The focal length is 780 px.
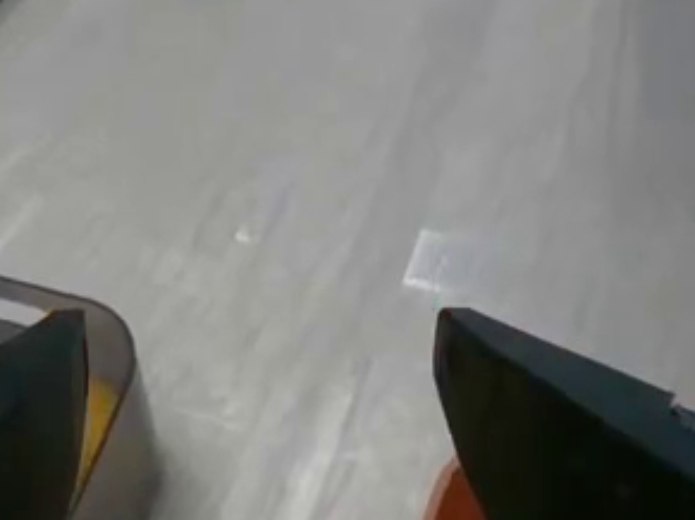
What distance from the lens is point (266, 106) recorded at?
405mm

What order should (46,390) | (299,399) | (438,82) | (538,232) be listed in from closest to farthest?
(46,390) → (299,399) → (538,232) → (438,82)

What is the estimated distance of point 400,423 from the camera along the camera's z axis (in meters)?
0.309

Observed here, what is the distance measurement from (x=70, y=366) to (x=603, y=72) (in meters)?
0.372

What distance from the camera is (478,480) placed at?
10.1 centimetres

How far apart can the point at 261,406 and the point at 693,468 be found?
253 mm

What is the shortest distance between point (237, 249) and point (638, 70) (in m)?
0.216

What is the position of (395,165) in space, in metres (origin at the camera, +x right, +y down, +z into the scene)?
(0.021, -0.045, 0.379)

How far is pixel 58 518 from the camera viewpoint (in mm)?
88

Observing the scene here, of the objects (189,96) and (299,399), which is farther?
(189,96)

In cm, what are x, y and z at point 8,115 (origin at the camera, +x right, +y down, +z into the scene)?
(-19.1, -8.2, 40.8)

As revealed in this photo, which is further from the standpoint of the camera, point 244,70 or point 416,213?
point 244,70

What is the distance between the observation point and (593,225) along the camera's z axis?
35.8cm

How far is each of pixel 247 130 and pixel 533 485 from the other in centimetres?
32.8

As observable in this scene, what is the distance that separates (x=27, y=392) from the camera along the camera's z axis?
0.075 metres

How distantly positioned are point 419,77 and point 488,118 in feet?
0.143

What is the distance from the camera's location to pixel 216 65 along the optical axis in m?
0.423

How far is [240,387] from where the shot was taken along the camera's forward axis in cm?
31.7

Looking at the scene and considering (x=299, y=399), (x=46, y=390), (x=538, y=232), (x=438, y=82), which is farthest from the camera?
(x=438, y=82)

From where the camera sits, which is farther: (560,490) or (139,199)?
(139,199)

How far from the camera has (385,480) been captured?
29.6 cm

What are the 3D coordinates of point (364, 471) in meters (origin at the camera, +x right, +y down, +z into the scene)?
(0.005, 0.078, 0.298)

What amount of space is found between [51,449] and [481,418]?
0.169 ft
